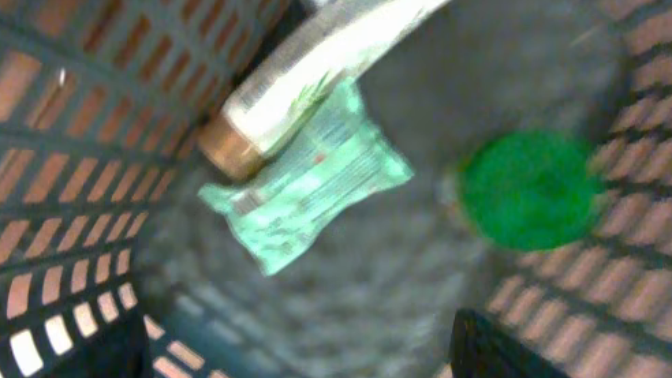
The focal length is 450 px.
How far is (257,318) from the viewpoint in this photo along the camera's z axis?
0.331m

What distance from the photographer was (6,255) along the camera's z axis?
0.196m

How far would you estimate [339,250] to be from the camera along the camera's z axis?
328 mm

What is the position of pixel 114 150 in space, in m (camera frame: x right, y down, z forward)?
(-0.118, -0.020, 0.226)

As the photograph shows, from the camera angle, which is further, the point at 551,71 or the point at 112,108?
the point at 551,71

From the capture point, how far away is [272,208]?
0.295m

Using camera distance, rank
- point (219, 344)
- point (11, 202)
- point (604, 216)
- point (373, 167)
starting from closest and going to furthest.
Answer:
point (11, 202), point (604, 216), point (373, 167), point (219, 344)

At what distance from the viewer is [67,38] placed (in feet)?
0.504

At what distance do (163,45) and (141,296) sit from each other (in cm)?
19.6

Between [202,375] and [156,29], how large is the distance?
0.766ft

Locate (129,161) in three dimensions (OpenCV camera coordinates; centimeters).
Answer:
(-11.9, -1.6, 24.6)

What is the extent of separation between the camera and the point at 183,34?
0.712ft

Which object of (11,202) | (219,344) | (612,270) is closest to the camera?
(11,202)

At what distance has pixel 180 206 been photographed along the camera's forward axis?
326mm

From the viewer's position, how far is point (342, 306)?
0.329m

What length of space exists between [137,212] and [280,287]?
116 mm

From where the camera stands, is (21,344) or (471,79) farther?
(471,79)

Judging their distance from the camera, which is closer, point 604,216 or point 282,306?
point 604,216

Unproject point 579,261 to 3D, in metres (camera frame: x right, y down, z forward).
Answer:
(0.136, 0.040, 0.258)

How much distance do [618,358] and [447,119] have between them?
0.582 feet

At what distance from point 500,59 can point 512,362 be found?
0.285 m

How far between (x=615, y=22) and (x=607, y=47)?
0.016 metres

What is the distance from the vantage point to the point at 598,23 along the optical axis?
0.312 metres
